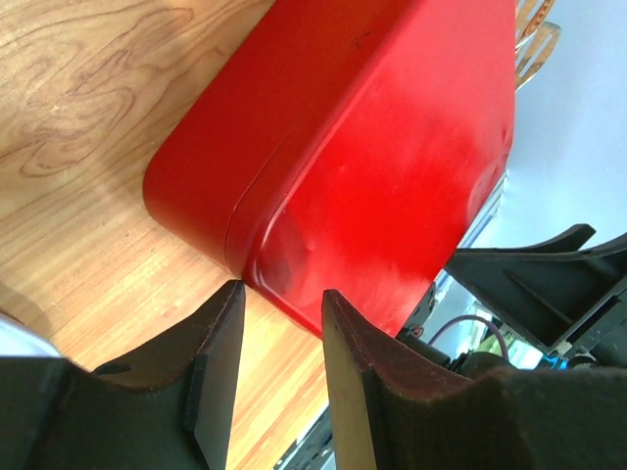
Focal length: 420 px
In this photo, of the point at column 418, row 269 and the point at column 148, row 333, the more distant one is the point at column 418, row 269.
The estimated depth of the point at column 319, row 186 from the camera is 14.3 cm.
The estimated depth of the point at column 351, row 149 from the camera is 14.9 cm.
The Euclidean distance from the point at column 351, row 149 to the point at column 148, row 333 measures 13.1 cm.
The range from the camera to the point at column 224, row 174 is 14.3 cm.
The point at column 422, row 383 is at a depth of 6.8 cm.
